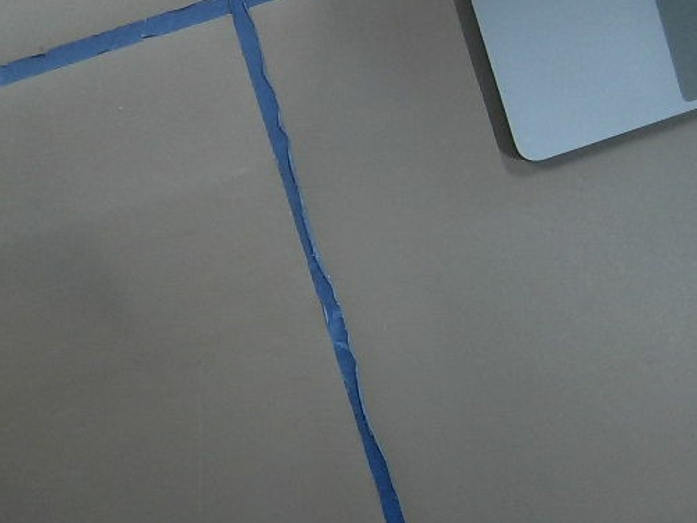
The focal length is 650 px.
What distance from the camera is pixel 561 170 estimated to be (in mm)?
334

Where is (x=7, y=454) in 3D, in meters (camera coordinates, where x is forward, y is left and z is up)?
(0.326, 0.178, -0.101)

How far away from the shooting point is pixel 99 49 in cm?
31.5

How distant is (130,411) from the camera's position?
0.328m

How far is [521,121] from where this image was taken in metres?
0.326

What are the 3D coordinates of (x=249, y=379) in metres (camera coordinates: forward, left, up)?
(0.331, 0.051, -0.061)

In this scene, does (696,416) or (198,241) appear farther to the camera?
(696,416)

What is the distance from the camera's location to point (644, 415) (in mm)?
346

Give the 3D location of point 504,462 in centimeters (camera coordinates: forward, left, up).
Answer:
(34.3, -8.2, -10.6)

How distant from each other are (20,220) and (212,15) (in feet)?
0.460

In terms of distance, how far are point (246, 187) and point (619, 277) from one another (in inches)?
7.70

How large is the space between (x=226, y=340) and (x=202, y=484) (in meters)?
0.078

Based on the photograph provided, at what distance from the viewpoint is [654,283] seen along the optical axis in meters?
0.341

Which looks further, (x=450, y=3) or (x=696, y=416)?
(x=696, y=416)

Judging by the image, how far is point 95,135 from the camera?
0.318m

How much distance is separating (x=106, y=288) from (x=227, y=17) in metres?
0.148

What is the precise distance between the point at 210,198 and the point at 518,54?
0.167 m

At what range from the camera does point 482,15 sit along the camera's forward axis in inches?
12.65

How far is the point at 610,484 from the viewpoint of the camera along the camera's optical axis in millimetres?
347

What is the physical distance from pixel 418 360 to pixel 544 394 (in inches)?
2.69
